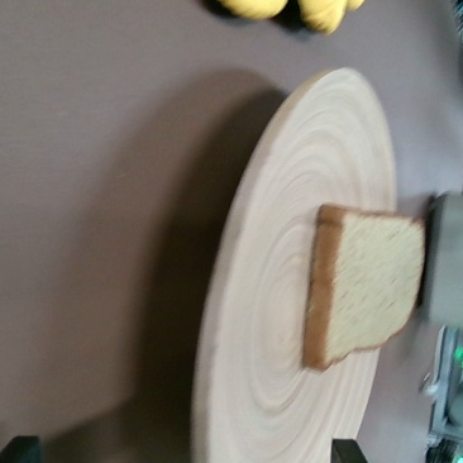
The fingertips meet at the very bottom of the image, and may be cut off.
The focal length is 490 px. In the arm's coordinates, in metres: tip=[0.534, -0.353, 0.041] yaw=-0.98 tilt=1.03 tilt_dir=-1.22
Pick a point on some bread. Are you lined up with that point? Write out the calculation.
Bread: at (368, 253)
Going straight down, the gripper lands at: (87, 407)
Offset right in the image ≈ 0.203 m
Offset up in the image ≈ 0.018 m
Image right, in the arm's axes = (cos(yaw), sin(yaw)) = (cos(-0.98), sin(-0.98)) = (0.557, -0.830)
Image up, in the arm's axes = (-sin(yaw), cos(yaw)) = (0.830, 0.557)
Move = offset right × image right + offset up × image up = 0.203 × (0.557, -0.830) + 0.018 × (0.830, 0.557) = (0.128, -0.158) m
New position = tip + move = (0.534, -0.353) + (0.128, -0.158) = (0.662, -0.511) m
Distance to move = √(0.128² + (-0.158)²) = 0.203 m
Lined up (within 0.02 m)? 0.203 ≥ 0.02, so no
